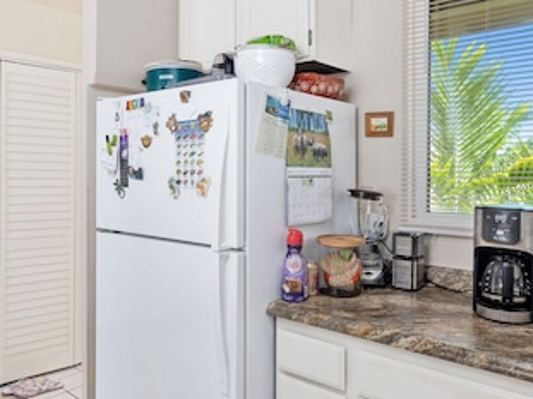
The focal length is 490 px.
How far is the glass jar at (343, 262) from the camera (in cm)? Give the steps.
Endpoints: (340, 233), (340, 296)
Actual size ≈ 22.1 cm
Apparent size = 296 - 233 = 63 px
Distance = focal length * actual size / apparent size = 490 * 22.1 / 63 = 171.9 cm
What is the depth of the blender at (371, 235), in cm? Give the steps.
Endpoints: (366, 189), (381, 287)
Actual size ≈ 39.2 cm
Apparent size = sqrt((381 - 366)^2 + (287 - 189)^2) = 99 px
Distance = focal length * actual size / apparent size = 490 * 39.2 / 99 = 194.0 cm
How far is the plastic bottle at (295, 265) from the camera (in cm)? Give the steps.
Endpoints: (294, 227), (293, 302)
Actual size ≈ 25.4 cm
Apparent size = sqrt((294 - 293)^2 + (302 - 227)^2) = 75 px
Distance = focal length * actual size / apparent size = 490 * 25.4 / 75 = 165.9 cm
